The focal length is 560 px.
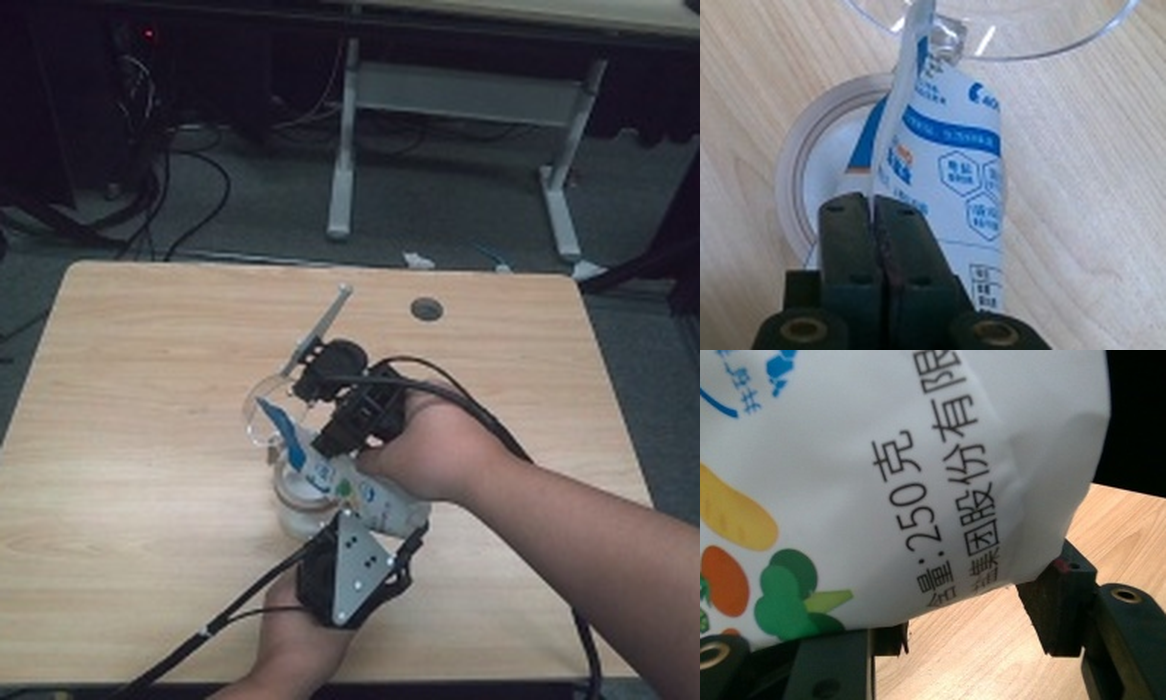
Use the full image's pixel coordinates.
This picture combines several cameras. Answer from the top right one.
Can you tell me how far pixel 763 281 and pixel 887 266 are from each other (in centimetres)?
19.9

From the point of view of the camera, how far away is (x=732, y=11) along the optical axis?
0.921 feet

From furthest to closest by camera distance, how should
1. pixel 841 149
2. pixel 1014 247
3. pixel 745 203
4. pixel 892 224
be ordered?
pixel 1014 247
pixel 745 203
pixel 841 149
pixel 892 224

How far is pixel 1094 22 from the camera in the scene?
1.017ft

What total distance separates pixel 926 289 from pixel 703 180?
0.220m

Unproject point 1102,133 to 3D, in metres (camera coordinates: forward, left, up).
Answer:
(0.305, -0.082, 0.020)

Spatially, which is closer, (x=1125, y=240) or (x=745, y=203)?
(x=745, y=203)

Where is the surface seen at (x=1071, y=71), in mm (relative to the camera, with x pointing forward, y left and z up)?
(306, -67, 51)

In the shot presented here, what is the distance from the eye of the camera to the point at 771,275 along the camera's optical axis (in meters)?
0.270

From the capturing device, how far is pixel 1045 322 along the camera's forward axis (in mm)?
291

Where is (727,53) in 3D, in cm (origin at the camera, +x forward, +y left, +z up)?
(27.8, 10.4, 6.3)

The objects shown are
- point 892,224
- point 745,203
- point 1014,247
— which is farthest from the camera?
point 1014,247

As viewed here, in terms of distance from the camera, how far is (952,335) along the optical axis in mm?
75

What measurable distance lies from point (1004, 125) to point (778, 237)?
127mm

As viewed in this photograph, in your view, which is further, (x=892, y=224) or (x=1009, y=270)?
(x=1009, y=270)

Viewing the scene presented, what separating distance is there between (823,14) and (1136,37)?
0.516 feet

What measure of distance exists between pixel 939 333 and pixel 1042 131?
0.229 m

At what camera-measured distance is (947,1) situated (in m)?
0.299

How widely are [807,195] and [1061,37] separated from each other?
0.175 metres

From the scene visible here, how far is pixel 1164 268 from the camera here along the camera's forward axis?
303mm

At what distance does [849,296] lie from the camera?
8.0 cm

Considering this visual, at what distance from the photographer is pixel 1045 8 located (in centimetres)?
30.7
